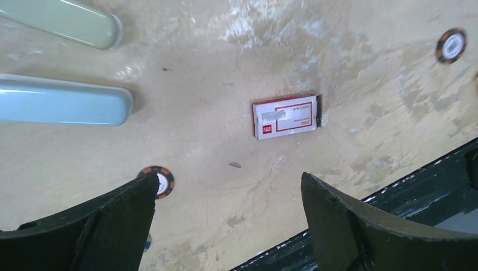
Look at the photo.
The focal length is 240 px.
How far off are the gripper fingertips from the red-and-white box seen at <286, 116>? 130 mm
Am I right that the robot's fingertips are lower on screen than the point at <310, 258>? no
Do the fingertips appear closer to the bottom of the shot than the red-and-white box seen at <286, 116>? yes
